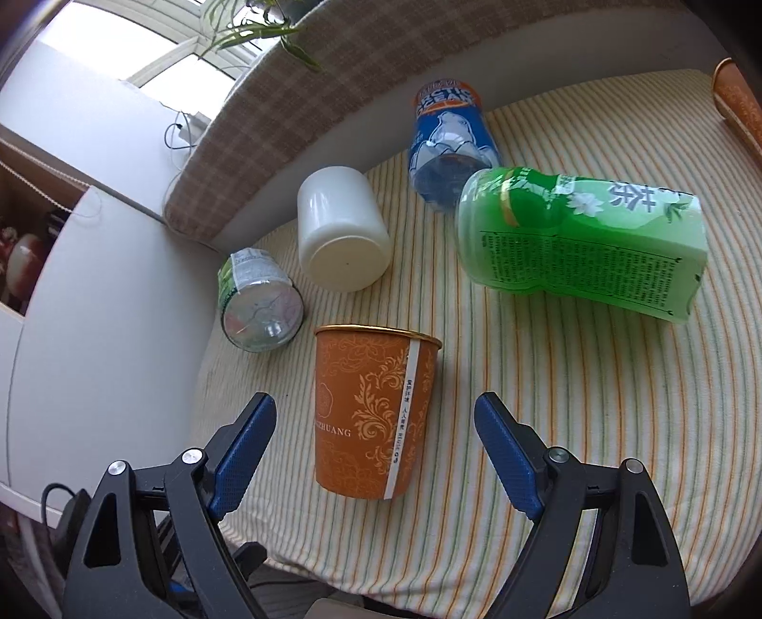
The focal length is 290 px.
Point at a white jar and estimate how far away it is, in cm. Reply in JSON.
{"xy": [341, 228], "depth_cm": 18.2}
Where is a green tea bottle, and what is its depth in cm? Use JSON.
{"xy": [580, 243], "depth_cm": 8.8}
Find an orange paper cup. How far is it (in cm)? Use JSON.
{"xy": [374, 412], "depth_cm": 12.1}
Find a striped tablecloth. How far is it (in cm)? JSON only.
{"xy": [571, 428], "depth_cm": 10.8}
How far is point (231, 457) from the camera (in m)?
0.073
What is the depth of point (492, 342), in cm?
15.2
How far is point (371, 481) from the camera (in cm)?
12.0
